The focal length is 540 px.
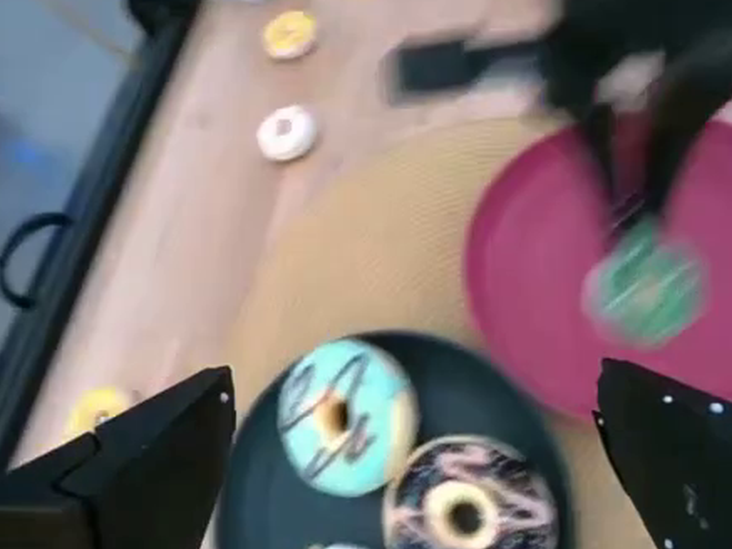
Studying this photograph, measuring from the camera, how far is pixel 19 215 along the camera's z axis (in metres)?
1.897

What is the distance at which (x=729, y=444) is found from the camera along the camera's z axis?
7.1cm

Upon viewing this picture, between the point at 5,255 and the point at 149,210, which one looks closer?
the point at 149,210

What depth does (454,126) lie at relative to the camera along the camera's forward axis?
40.4cm

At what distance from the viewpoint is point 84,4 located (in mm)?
2393

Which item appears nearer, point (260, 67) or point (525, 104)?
point (525, 104)

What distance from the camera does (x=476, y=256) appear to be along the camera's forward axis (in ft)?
1.097

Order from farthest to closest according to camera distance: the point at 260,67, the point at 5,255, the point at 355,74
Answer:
1. the point at 5,255
2. the point at 260,67
3. the point at 355,74

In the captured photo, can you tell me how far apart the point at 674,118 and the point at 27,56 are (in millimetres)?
2820

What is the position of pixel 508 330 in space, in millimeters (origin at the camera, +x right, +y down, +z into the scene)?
(82, 33, 314)

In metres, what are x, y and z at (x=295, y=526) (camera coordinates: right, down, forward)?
(-0.040, 0.144, 0.307)

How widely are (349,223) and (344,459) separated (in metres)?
0.176

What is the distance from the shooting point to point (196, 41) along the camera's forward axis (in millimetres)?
545

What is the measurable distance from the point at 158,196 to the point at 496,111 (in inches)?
11.37

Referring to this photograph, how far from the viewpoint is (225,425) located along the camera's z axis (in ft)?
0.322

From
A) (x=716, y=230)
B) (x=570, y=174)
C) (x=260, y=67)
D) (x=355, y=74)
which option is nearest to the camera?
(x=716, y=230)

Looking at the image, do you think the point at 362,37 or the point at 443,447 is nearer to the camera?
the point at 443,447

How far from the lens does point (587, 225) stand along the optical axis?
335 mm

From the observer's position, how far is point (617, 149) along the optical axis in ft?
0.682

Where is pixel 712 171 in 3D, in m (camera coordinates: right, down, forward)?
(0.203, -0.060, 0.318)

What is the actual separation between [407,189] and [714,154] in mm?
190

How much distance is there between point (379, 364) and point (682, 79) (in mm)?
184

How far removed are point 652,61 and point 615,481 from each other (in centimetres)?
20.3
